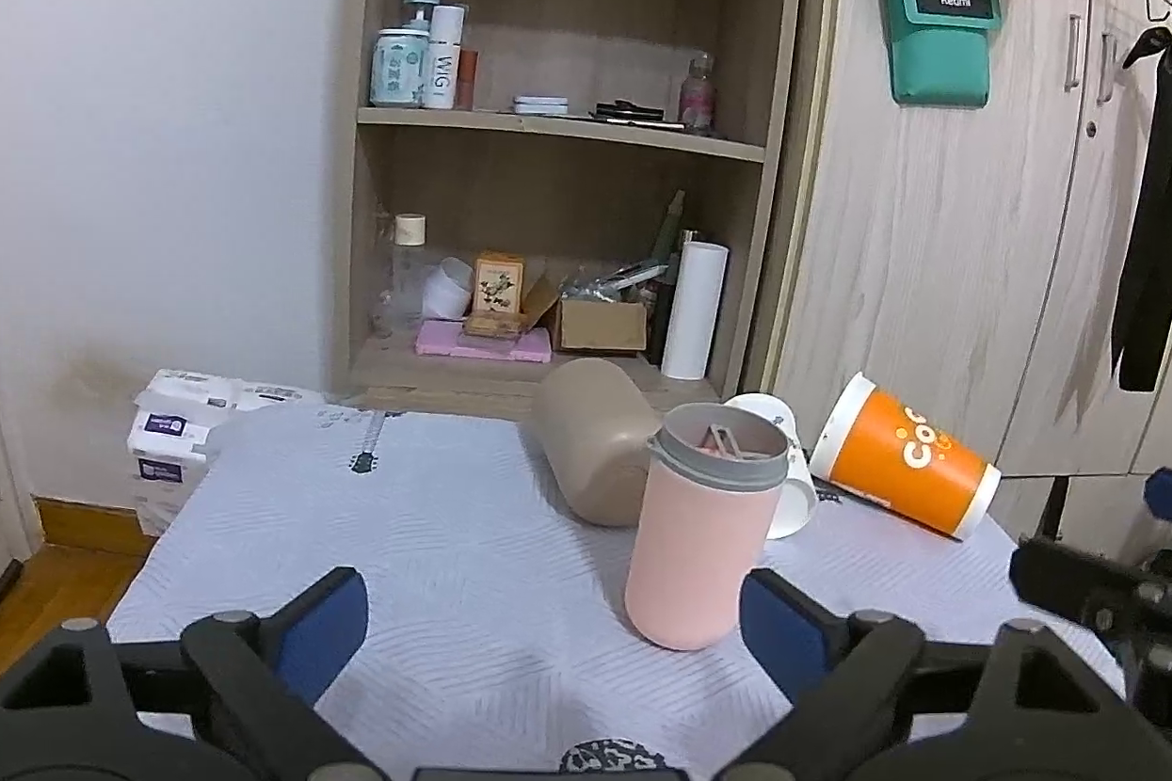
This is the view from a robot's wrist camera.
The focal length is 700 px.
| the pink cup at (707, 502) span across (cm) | 5.8 |
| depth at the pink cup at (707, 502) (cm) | 29.0 |
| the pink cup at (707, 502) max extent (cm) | 12.0 |
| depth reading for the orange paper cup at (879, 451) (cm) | 45.7 |
